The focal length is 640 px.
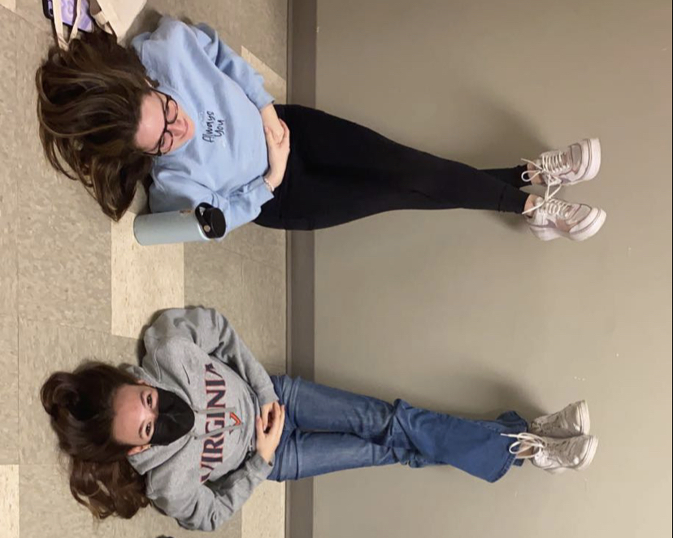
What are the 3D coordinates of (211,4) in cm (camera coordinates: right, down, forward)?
(-30, -64, 156)

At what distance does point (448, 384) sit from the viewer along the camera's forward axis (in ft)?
5.78

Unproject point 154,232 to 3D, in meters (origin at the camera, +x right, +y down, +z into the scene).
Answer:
(-0.36, -0.07, 1.27)

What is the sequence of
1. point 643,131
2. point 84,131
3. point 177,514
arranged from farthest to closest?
point 643,131 > point 177,514 > point 84,131

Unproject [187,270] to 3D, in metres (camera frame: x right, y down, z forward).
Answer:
(-0.34, 0.00, 1.46)

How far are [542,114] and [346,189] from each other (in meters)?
0.63

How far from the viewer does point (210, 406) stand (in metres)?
1.33

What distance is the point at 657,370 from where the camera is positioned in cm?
161

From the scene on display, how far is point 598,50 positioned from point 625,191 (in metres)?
0.38

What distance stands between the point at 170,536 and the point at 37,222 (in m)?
0.70

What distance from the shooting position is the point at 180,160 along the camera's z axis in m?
1.25

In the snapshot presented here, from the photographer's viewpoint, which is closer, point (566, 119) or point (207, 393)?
point (207, 393)

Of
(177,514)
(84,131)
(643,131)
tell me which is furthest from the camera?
(643,131)

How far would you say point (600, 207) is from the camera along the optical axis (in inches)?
65.5

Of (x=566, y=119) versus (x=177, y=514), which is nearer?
(x=177, y=514)

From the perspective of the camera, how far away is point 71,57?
3.62 feet

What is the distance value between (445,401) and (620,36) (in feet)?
3.49

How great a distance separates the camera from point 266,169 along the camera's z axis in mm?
1423

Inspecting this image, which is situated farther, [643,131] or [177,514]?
[643,131]

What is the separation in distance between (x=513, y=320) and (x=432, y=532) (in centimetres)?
61

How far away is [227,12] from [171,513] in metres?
1.19

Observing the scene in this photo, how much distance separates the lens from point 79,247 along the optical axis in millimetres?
1151

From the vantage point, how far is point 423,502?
174 centimetres
